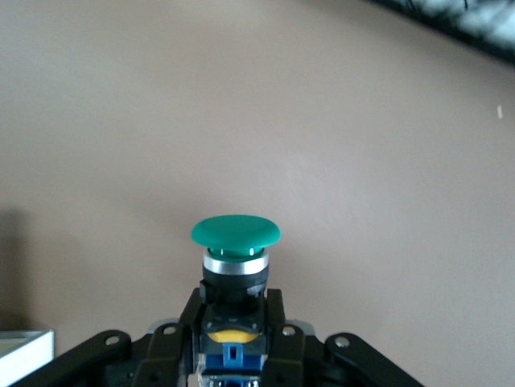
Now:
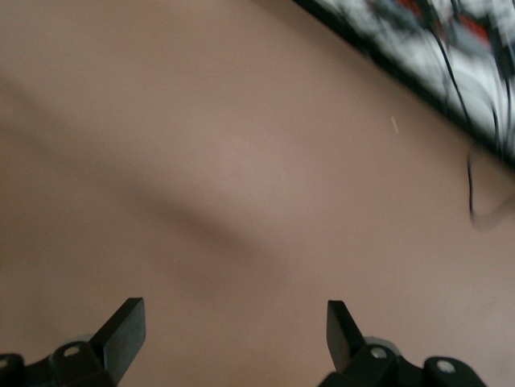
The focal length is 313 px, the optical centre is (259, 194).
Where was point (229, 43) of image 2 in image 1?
[277, 49]
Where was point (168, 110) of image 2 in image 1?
[218, 133]
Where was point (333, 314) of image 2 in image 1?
on the gripper
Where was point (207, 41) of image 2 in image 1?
[252, 52]
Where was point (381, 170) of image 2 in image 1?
[483, 169]
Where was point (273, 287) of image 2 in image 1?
[362, 329]
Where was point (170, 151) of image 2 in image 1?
[224, 177]
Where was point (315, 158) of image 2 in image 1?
[394, 164]
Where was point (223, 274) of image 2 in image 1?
[299, 316]
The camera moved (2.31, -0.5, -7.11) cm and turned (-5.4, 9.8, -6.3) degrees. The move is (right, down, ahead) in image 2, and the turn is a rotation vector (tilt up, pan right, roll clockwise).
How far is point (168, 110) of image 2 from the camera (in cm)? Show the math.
Match in image 1: (218, 133)
Lens distortion: small
Without the rotation = (218, 133) rotated by (5.4, -9.8, 6.3) degrees = (169, 91)
Shift in y = 91 − 110 = -19 px
Pixels from centre = 91 − 194 = -103 px
Depth = (focal length × move down − pixels from centre × move ahead) / shift = (313 × (-0.5) − (-103) × (-7.11)) / (-19) = (-156.5 − 732.33) / (-19) = -888.83 / (-19) = 46.8 cm
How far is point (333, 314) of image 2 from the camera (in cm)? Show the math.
Match in image 1: it moves with the camera, so can't triangulate
Depth ≈ 13.4 cm
